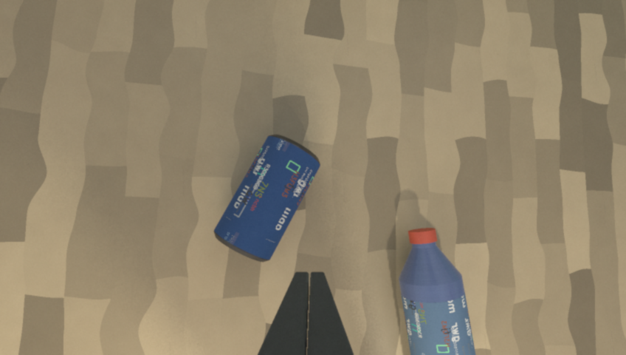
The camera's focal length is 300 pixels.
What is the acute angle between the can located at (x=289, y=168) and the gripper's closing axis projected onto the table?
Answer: 62 deg
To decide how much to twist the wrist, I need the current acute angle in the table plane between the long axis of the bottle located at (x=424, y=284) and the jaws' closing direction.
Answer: 82 deg
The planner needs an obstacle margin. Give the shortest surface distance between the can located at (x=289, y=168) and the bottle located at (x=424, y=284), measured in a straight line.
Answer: 0.126 meters
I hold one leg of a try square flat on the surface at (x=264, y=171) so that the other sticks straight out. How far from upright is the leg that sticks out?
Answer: 28 deg
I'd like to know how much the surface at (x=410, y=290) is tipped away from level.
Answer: 66 deg
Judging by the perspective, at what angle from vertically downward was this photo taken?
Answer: 10 deg
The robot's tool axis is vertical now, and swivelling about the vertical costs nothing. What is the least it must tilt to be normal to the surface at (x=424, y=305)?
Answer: 44 deg
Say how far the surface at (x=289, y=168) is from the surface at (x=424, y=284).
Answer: 0.183 meters
